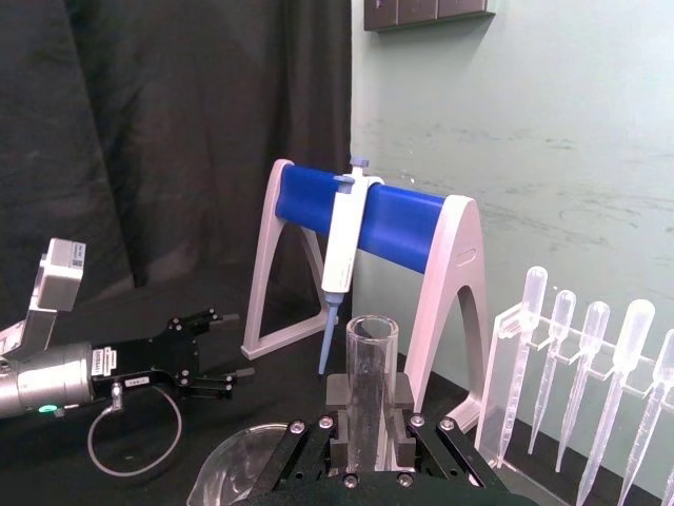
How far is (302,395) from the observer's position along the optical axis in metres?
0.534

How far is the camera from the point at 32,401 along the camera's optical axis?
0.356m

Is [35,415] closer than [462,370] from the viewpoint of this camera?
Yes

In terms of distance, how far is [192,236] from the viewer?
2.790 feet

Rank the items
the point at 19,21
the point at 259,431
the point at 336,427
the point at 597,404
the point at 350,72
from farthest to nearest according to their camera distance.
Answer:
1. the point at 350,72
2. the point at 597,404
3. the point at 19,21
4. the point at 259,431
5. the point at 336,427

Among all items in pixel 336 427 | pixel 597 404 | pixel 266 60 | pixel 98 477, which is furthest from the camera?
pixel 266 60

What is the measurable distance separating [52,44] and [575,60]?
0.757m

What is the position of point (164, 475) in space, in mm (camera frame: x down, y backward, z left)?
(225, -416, 173)

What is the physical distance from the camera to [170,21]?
69.4cm

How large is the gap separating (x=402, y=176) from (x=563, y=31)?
376 mm

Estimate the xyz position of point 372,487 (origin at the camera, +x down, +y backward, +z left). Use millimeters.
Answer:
(57, -100, -9)

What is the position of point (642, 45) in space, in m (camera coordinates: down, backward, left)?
(-0.267, -0.529, -0.394)

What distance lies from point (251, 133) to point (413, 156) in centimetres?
33.1

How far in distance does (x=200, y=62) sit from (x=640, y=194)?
0.738 m

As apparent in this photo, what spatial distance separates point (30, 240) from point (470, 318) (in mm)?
691

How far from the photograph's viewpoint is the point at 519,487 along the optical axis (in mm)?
390

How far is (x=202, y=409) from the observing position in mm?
501

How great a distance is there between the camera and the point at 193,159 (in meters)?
0.793

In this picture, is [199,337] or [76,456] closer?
[76,456]

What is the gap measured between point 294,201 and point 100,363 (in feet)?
0.893

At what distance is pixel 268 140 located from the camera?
85.5 cm

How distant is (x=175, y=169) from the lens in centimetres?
78.0

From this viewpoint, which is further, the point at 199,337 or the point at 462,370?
the point at 462,370
